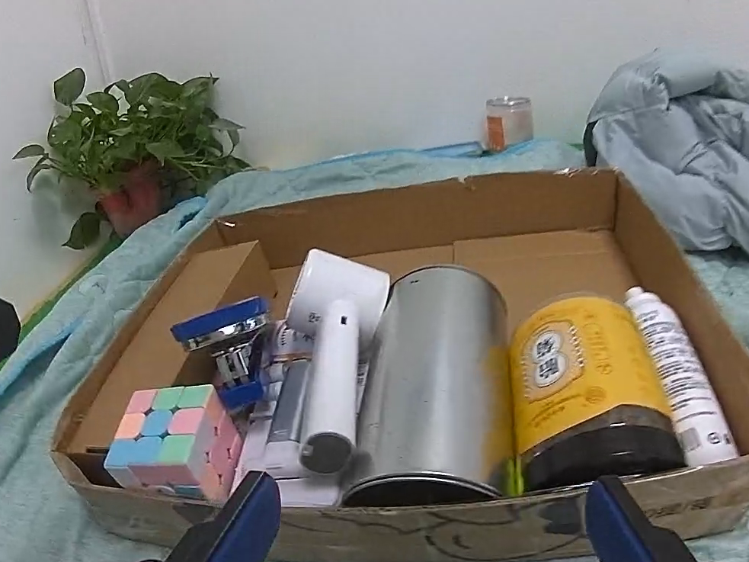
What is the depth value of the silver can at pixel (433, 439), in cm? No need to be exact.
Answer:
20cm.
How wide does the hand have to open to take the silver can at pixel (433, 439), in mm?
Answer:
76mm.
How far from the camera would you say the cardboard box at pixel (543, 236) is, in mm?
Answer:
470mm.
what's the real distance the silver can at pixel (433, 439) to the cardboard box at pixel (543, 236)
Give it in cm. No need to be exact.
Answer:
33cm.
